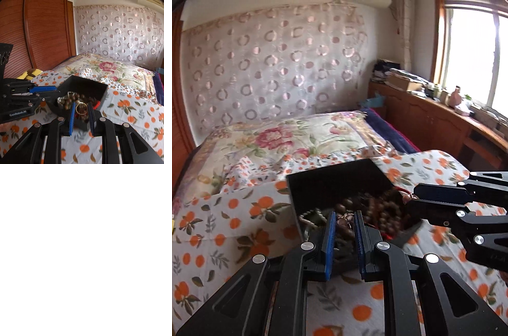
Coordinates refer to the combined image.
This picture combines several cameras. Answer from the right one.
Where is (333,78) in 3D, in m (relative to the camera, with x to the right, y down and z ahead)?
(-0.080, -1.122, 1.779)

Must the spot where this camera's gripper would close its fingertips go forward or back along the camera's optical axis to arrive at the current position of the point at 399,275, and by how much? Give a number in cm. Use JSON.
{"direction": "back", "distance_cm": 7.7}

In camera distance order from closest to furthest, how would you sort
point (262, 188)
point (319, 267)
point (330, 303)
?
point (319, 267), point (330, 303), point (262, 188)

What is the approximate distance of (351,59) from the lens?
1674mm

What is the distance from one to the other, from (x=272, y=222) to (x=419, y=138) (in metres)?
1.57

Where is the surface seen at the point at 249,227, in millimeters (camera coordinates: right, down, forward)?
(-132, 84, 193)

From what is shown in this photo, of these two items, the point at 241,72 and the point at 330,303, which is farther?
the point at 241,72

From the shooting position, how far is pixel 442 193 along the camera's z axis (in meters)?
0.12

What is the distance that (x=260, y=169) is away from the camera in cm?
69.8

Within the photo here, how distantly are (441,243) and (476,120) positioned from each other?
1445 millimetres

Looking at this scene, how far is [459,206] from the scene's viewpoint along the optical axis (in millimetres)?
92

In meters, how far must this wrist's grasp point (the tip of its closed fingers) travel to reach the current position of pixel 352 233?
0.04

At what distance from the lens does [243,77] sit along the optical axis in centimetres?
135.5

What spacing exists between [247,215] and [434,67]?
2094 mm

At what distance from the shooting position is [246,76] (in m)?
1.36

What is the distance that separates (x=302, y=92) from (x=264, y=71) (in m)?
0.55

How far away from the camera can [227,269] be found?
136mm

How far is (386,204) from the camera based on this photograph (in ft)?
0.62

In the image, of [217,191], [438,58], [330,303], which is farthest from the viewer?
[438,58]

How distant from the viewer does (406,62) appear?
1.58 meters

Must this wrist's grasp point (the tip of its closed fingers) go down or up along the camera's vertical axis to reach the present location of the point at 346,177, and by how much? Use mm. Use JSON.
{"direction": "up", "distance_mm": 27}

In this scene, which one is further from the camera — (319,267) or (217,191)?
(217,191)

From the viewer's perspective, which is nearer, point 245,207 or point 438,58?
point 245,207

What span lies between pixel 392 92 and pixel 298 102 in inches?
44.89

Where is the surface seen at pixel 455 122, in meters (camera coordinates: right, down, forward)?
(0.936, -0.385, 1.019)

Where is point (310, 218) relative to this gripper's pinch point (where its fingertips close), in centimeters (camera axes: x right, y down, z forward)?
(-4.3, 2.6, 7.3)

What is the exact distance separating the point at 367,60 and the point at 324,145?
63.90 inches
